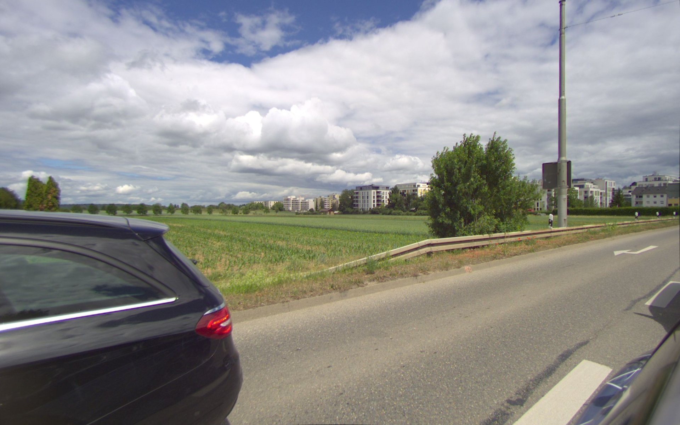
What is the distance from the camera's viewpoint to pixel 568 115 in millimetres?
16021

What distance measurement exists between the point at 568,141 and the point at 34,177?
2538 cm

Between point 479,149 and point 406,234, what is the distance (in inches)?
918

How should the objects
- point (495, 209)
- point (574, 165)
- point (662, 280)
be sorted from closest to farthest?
1. point (662, 280)
2. point (495, 209)
3. point (574, 165)

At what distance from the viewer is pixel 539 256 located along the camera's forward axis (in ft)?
34.7

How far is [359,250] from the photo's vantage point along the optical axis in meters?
20.8

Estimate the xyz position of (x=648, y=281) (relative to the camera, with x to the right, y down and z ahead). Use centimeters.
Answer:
(645, 144, 723)

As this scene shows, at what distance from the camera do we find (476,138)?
10396 millimetres

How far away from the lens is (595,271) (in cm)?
831

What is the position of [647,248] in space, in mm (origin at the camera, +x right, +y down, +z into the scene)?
(11236, 1389, 12659)

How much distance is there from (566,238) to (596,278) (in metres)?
7.10

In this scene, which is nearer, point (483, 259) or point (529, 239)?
point (483, 259)

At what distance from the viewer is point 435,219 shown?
1072 centimetres

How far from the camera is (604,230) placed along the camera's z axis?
682 inches

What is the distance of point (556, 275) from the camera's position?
7.70 metres

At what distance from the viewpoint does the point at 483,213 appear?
11.0 metres

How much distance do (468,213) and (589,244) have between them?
6.76 metres

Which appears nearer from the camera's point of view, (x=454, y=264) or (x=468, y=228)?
(x=454, y=264)

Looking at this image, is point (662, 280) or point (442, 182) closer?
point (662, 280)

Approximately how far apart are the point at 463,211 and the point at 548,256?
278 cm

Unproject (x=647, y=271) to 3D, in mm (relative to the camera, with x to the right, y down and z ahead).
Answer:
(7354, 1430, 8275)

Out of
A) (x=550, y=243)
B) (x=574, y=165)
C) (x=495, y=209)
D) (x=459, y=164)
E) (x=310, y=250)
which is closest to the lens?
(x=459, y=164)

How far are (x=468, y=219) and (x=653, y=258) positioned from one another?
5.46 m
